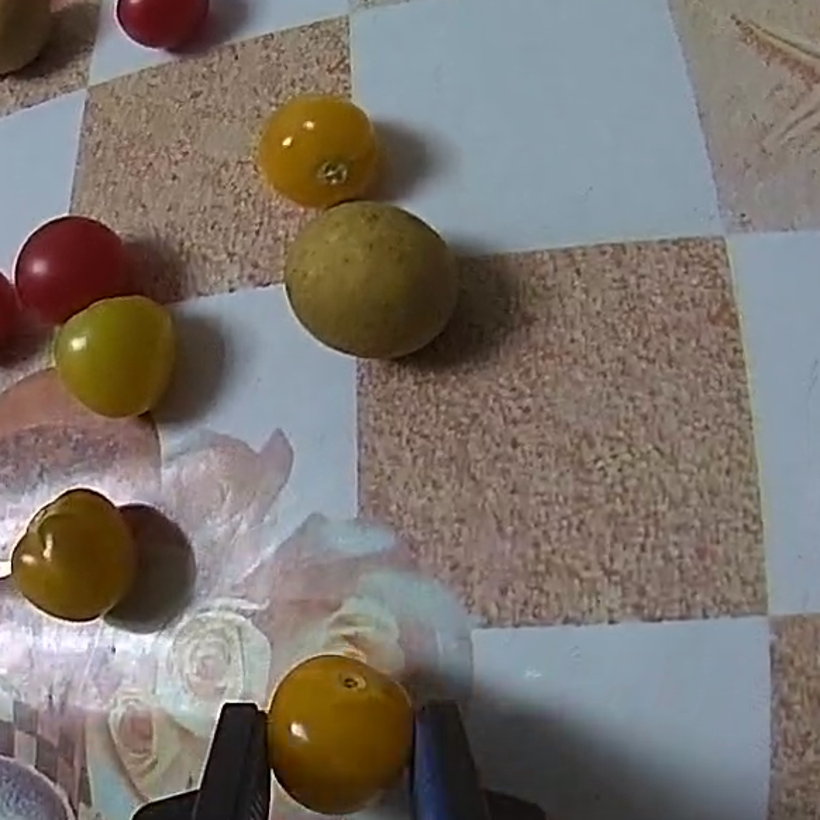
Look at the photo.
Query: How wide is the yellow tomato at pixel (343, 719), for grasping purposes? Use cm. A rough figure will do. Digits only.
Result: 2
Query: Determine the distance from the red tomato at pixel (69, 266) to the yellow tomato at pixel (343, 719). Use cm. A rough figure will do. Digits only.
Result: 10
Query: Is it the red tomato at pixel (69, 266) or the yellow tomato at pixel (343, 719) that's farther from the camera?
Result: red tomato
